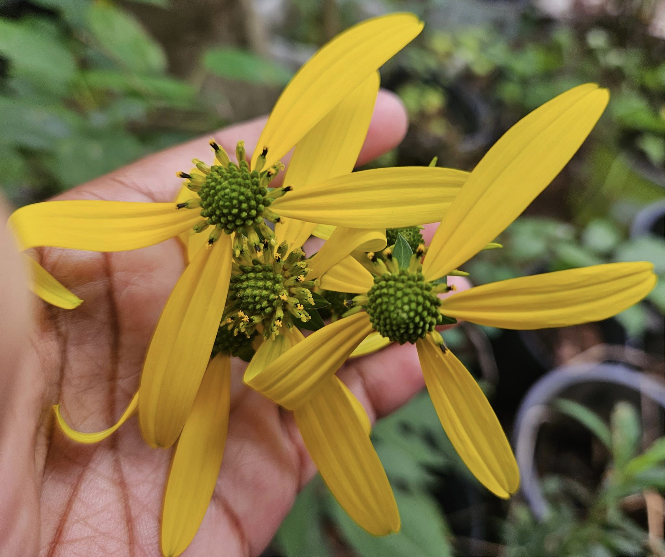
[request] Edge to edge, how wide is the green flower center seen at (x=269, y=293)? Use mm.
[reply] 21mm.
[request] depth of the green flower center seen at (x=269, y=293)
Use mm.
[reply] 149mm.
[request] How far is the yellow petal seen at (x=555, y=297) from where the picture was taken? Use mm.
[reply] 132mm.
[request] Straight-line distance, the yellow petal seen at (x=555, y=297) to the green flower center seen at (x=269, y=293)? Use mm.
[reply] 63mm.
